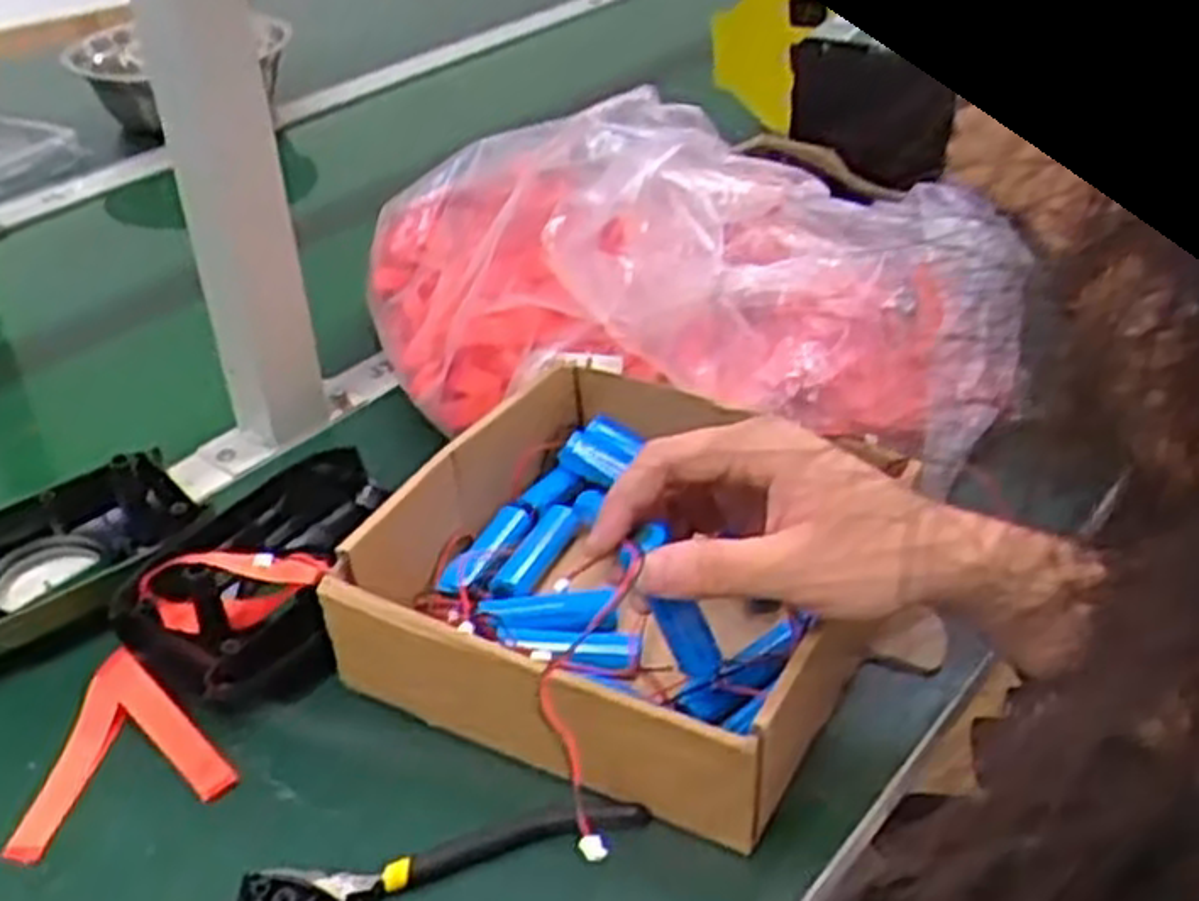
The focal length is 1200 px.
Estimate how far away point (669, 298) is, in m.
0.631
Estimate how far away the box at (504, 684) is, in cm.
56.5
